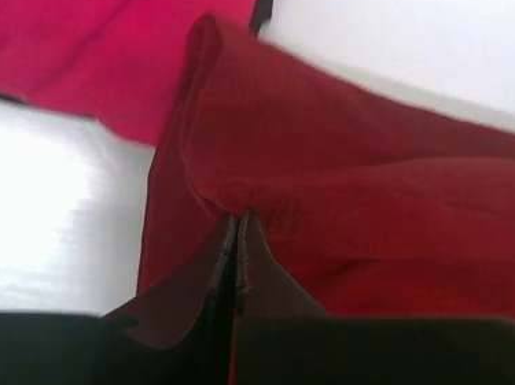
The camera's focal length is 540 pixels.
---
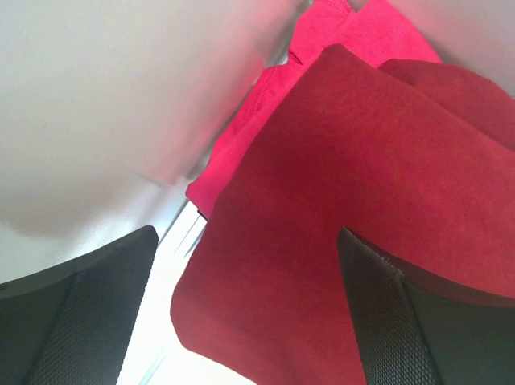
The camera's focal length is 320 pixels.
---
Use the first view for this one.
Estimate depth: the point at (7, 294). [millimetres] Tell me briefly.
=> I'd say 241 mm.
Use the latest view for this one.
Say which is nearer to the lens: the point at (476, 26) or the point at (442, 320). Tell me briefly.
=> The point at (442, 320), by the look of it.
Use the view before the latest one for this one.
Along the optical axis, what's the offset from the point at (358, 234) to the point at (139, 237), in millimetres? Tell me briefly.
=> It's 34 mm deeper.
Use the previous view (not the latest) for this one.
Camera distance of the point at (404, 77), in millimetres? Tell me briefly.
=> Depth: 284 mm.
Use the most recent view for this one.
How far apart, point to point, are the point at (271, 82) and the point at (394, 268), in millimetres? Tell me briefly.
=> ~200 mm
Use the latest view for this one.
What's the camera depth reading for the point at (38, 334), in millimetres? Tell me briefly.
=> 70 mm or so.
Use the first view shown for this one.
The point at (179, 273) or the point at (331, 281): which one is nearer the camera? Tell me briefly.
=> Going with the point at (179, 273).
